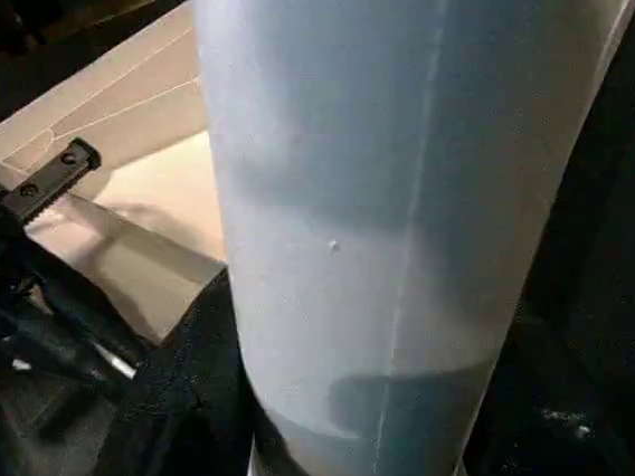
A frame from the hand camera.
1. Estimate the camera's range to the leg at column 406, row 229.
5 cm
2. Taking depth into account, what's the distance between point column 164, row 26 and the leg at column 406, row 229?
38 cm
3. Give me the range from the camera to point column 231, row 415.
7 cm
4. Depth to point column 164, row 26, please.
37 cm
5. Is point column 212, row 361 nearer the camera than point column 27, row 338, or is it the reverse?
Point column 212, row 361
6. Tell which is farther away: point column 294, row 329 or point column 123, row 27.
Point column 123, row 27
